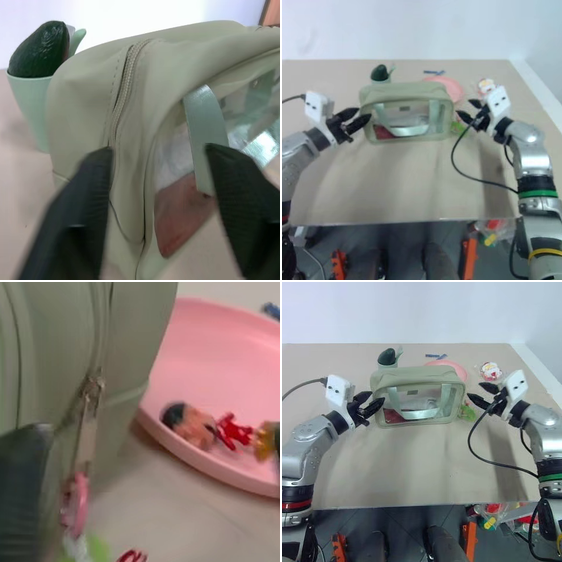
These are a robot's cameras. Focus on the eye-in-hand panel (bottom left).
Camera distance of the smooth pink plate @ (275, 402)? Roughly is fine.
15 inches.
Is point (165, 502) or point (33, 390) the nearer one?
Point (33, 390).
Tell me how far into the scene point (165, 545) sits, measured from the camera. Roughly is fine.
10 inches.
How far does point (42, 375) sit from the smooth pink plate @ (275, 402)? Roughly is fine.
11 inches.
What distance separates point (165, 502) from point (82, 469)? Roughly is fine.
4 inches.
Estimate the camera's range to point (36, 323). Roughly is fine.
5 inches.
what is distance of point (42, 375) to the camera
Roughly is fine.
5 inches.
